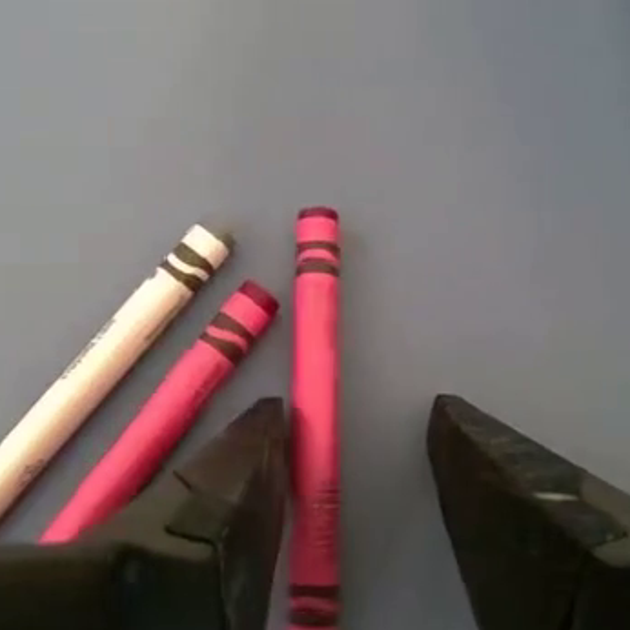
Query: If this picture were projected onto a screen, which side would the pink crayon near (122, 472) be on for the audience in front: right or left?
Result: Left.
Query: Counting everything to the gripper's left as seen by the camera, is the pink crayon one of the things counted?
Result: Yes.
